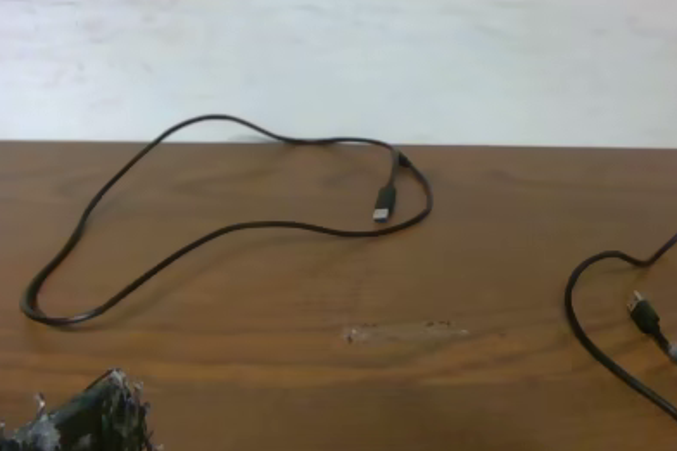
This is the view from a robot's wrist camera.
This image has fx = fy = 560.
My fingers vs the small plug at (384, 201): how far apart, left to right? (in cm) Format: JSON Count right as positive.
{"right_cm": -1.7}
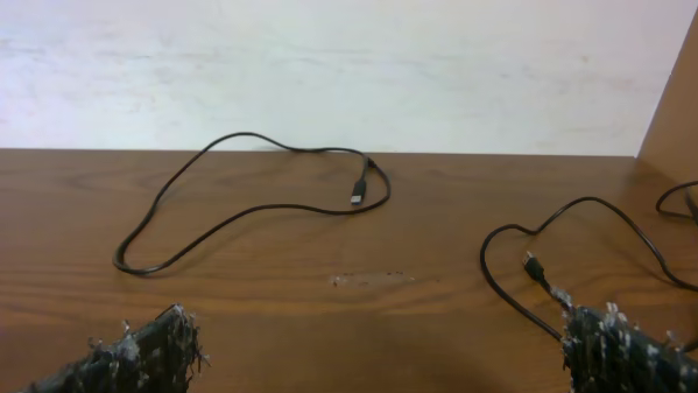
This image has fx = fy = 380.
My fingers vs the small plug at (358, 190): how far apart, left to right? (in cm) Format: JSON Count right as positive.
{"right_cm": -1.7}
